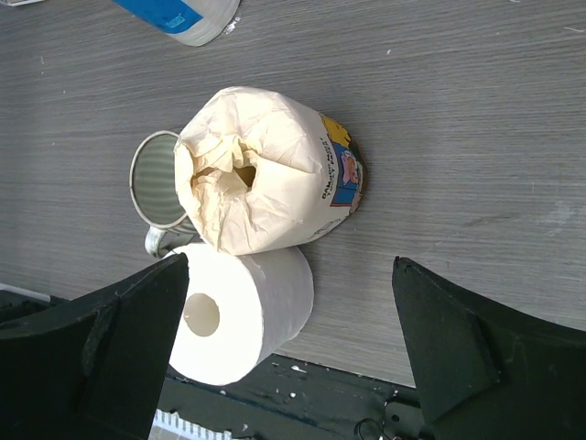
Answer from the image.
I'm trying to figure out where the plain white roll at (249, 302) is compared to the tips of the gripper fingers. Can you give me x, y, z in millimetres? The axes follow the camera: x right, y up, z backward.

-29, -41, -106

